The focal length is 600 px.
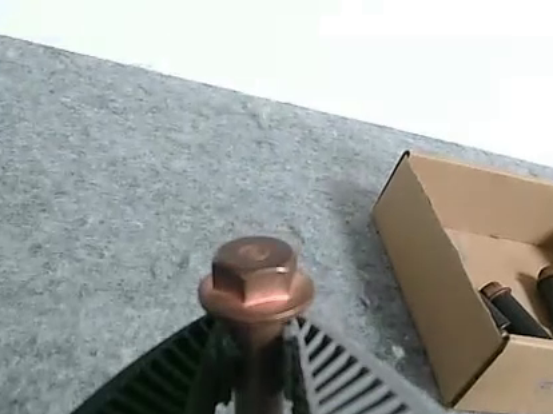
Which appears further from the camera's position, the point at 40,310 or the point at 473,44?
the point at 473,44

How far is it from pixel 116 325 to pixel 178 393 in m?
0.164

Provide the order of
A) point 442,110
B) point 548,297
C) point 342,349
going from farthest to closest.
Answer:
point 442,110, point 548,297, point 342,349

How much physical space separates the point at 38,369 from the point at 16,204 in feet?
0.320

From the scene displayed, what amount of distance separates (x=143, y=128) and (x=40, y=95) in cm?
6.4

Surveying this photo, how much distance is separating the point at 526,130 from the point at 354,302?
0.989ft

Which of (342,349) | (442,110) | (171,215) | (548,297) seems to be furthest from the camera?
(442,110)

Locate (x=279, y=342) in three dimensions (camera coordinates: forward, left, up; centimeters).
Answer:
(11.8, -0.1, -2.7)

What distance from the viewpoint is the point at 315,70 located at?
0.467 m

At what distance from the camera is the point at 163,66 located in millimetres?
447

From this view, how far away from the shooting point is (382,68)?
0.475 metres

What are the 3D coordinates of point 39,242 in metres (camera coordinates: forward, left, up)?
(0.277, 0.109, -0.016)

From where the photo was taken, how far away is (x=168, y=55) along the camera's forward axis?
17.45 inches

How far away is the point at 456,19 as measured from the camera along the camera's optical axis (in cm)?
46.0

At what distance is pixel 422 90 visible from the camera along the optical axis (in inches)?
19.38

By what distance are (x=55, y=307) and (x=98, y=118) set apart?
15.8cm

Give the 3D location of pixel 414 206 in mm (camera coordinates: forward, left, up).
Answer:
(341, -78, 0)

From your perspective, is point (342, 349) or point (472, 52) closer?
point (342, 349)

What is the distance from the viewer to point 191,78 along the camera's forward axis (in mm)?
456

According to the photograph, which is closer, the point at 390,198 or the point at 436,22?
the point at 390,198

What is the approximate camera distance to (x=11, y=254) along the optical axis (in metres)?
0.266

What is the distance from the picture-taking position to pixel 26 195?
299 mm

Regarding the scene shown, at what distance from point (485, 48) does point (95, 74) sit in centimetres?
29.6
